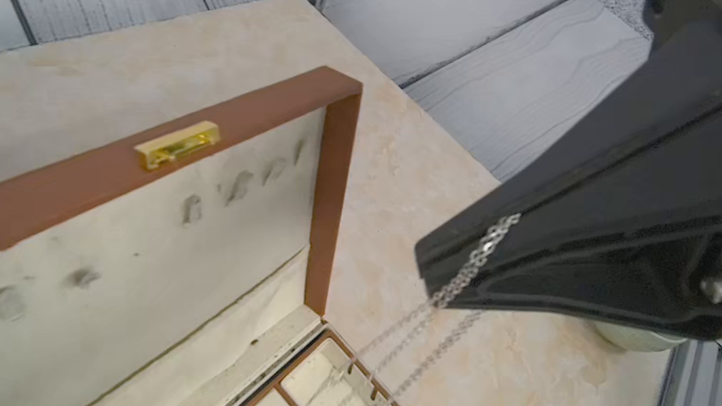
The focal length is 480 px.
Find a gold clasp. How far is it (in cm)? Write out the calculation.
Position in the image: (173, 147)
Edge pixels: (141, 159), (217, 127)
Size in the image = sqrt((217 - 141)**2 + (159 - 127)**2) = 82 px
Real size ~ 3.1 cm
Distance from the camera = focal length * real size / size in the image = 480 * 3.1 / 82 = 18.1 cm
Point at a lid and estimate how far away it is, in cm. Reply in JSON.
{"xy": [30, 334], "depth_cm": 17.8}
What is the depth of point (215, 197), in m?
0.218
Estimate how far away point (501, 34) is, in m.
0.632
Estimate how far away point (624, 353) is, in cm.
56.3
